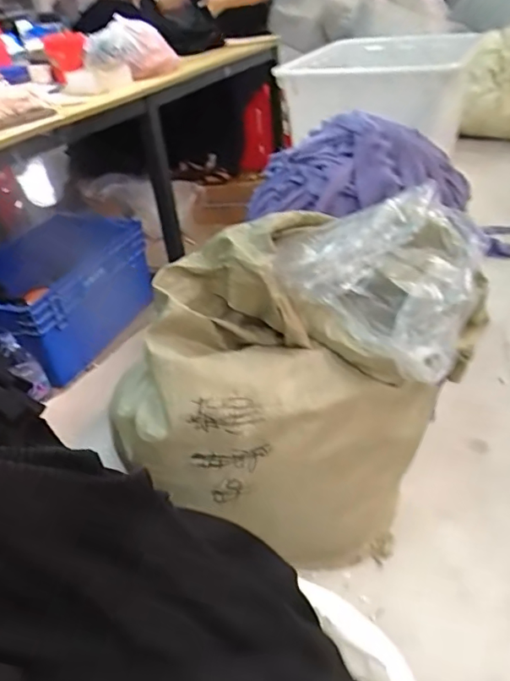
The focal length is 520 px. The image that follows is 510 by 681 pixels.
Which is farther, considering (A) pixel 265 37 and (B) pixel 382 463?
(A) pixel 265 37

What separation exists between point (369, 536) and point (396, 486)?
0.378 feet

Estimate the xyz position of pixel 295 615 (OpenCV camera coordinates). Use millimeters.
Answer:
(40, 277, 520)

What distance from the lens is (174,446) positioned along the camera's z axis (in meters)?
0.922

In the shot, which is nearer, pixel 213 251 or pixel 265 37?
pixel 213 251

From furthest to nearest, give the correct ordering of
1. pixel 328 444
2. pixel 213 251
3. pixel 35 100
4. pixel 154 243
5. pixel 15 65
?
pixel 154 243 > pixel 15 65 > pixel 35 100 > pixel 213 251 > pixel 328 444

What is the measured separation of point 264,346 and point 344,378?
175 mm

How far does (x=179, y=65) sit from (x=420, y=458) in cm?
141.1

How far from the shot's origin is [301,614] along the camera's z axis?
53.0cm

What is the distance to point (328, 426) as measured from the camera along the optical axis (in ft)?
2.950

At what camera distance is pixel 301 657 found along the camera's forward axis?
0.479 meters

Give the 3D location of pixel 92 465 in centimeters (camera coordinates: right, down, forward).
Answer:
(-13.6, 10.4, 43.2)

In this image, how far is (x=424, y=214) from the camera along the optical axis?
3.295ft

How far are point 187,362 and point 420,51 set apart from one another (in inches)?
73.86

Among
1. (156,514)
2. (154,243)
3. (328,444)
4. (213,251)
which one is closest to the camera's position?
(156,514)

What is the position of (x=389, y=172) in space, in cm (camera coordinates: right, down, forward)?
(33.2, -41.3, 127.2)

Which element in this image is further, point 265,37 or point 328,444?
point 265,37

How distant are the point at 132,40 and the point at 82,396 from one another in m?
1.175

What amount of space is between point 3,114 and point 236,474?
1.166 meters

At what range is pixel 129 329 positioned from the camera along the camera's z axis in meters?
1.789

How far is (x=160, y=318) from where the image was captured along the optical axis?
0.962 metres

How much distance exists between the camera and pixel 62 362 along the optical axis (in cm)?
157.6

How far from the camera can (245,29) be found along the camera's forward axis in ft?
7.882
